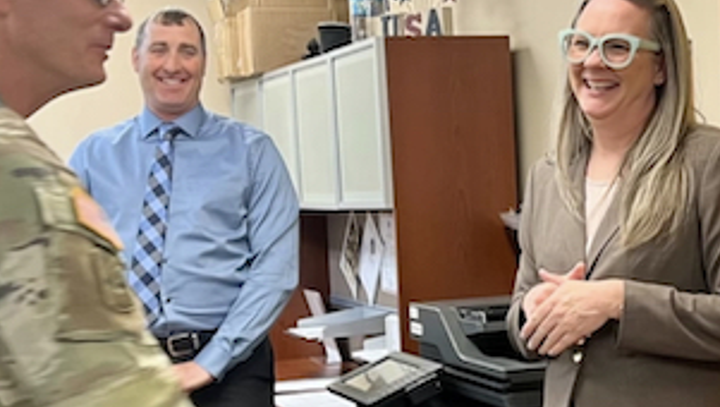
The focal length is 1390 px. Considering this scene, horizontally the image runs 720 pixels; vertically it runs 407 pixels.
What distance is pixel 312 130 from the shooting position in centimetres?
496

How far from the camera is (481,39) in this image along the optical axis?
4365mm

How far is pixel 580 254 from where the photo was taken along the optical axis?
2306 mm

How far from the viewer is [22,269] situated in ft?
4.45

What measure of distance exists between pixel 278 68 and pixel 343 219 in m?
0.65

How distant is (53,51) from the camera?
1.57 m

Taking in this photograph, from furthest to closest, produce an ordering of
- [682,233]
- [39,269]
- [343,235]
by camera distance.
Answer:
[343,235]
[682,233]
[39,269]

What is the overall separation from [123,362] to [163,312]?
188 centimetres

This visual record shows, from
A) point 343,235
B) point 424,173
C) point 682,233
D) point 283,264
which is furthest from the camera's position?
point 343,235

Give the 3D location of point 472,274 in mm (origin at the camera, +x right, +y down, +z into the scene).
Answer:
(356, 223, 4384)

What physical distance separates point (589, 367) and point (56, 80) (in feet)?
3.34

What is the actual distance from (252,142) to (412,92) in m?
1.01

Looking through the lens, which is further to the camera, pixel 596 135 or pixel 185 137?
pixel 185 137

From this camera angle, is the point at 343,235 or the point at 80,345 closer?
the point at 80,345

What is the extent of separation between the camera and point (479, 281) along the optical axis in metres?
4.40

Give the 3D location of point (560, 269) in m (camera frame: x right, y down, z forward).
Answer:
(0.34, 0.11, 2.35)

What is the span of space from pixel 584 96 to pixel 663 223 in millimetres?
258

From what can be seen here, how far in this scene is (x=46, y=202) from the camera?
1367 millimetres

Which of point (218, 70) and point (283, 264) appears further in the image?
point (218, 70)

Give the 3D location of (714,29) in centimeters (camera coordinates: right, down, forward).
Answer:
(87, -43, 339)

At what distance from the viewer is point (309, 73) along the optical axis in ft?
16.1

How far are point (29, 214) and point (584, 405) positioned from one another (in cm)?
112

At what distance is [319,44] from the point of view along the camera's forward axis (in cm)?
498
